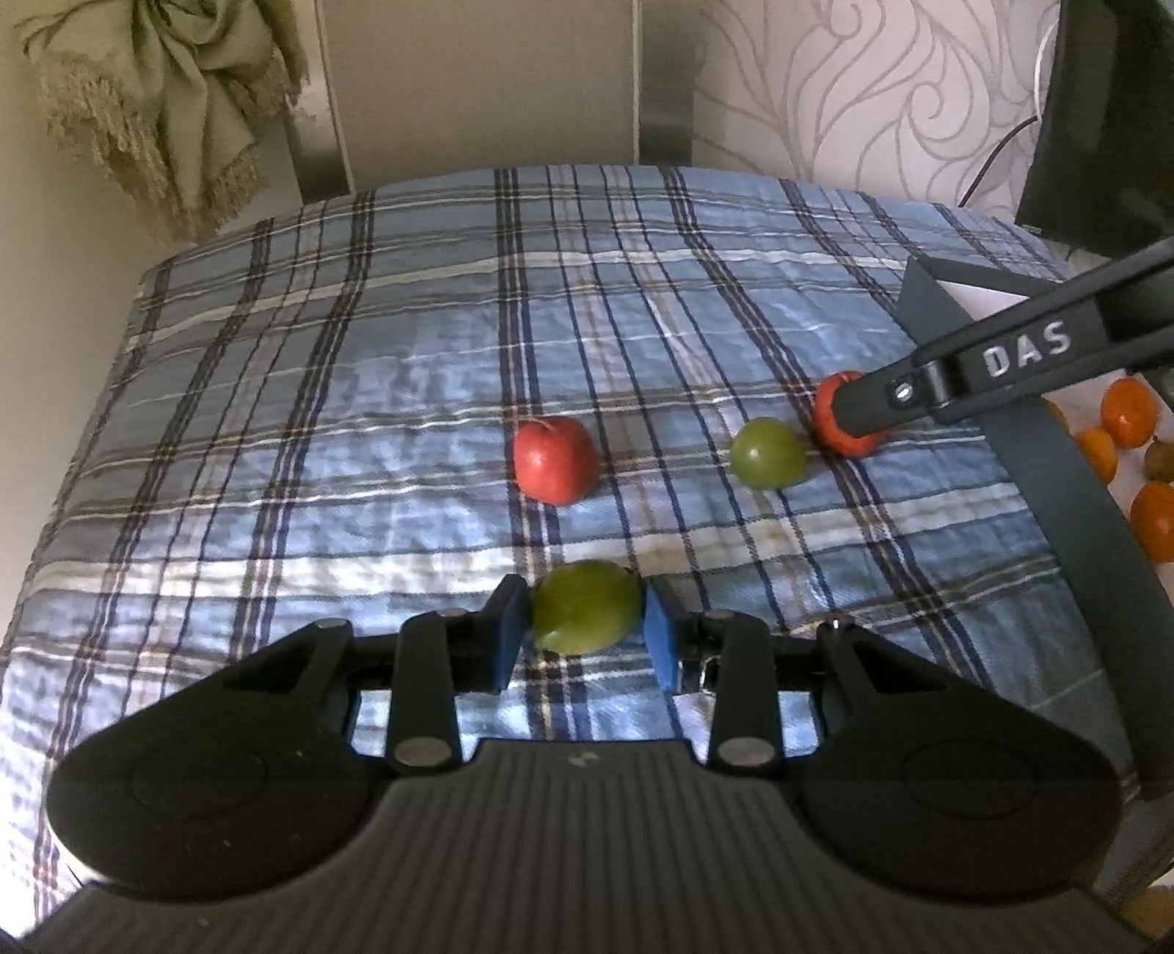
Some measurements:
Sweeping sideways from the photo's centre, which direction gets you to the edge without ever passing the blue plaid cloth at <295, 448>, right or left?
Right

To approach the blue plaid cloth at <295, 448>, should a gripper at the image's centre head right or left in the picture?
Left

